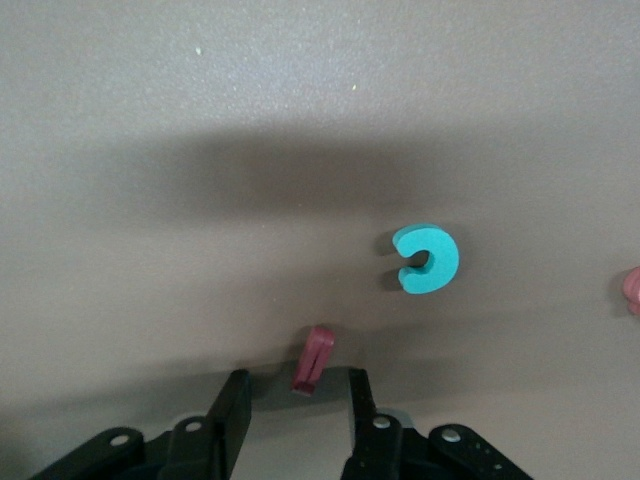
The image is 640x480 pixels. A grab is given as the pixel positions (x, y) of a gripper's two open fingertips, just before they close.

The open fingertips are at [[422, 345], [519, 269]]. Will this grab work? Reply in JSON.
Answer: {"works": false, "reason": "misses"}

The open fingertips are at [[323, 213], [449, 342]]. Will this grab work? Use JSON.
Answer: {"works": false, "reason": "slips"}

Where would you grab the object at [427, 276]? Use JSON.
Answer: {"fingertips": [[374, 299], [471, 213]]}

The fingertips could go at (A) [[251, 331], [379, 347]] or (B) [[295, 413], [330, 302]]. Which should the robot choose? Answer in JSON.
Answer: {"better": "A", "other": "slips"}

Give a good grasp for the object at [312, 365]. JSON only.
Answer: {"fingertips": [[271, 349], [349, 369]]}

